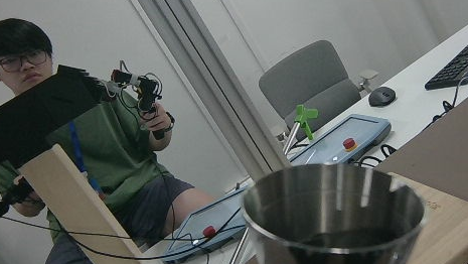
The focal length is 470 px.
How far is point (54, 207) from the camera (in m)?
1.199
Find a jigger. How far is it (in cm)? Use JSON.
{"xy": [334, 228], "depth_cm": 20.0}
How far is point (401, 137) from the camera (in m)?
1.109
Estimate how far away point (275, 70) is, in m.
2.387
